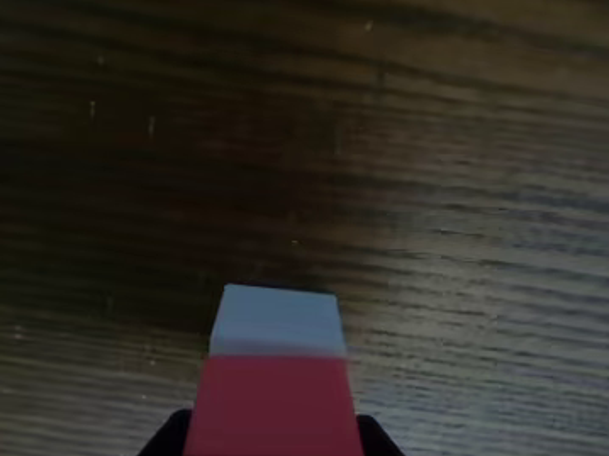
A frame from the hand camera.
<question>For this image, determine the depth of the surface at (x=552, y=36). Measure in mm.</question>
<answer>~115 mm</answer>
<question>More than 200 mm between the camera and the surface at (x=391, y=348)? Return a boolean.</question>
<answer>false</answer>
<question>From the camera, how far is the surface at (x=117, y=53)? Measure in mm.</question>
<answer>~113 mm</answer>
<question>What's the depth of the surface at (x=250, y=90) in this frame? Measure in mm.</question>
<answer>~116 mm</answer>
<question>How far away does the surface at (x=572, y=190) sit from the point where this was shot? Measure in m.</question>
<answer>~0.123 m</answer>
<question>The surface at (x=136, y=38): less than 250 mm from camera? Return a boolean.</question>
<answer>true</answer>
